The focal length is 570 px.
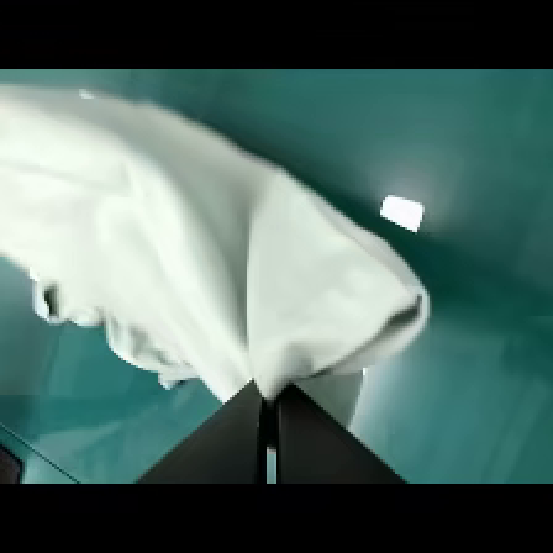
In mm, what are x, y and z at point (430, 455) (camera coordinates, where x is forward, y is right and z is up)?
(384, 130, -100)

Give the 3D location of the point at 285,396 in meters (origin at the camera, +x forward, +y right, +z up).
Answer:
(0.147, 0.012, -0.023)

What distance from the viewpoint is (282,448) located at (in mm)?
122

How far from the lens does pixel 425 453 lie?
15.19 inches

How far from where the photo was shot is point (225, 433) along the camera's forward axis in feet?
0.410

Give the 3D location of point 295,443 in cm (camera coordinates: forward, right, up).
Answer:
(12.0, 1.2, -2.9)

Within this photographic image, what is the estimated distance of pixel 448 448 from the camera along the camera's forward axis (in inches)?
14.91

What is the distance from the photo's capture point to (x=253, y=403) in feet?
0.471

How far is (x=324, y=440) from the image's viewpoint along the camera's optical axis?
120 millimetres

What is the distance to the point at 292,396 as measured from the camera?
14.7 centimetres

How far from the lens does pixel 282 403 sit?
0.470 feet

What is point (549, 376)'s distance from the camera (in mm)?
348
